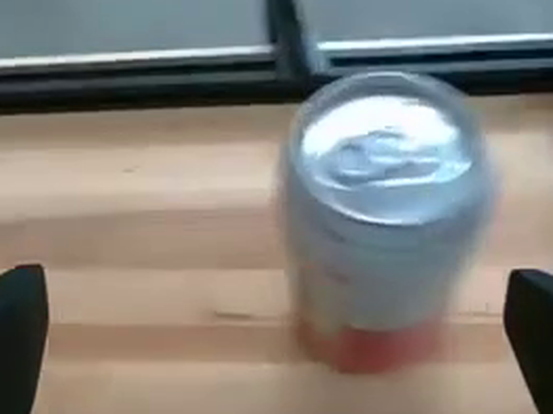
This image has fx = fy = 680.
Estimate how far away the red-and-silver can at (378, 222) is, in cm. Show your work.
Real span ≈ 6.0 cm
Edge pixels: (282, 222), (484, 222)
Span in pixels = 484 - 282 = 202 px
Depth = focal length * real span / span in pixels = 680 * 6.0 / 202 = 20.2 cm
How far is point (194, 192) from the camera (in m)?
0.345
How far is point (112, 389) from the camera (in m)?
0.295
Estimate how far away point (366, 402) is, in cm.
27.9
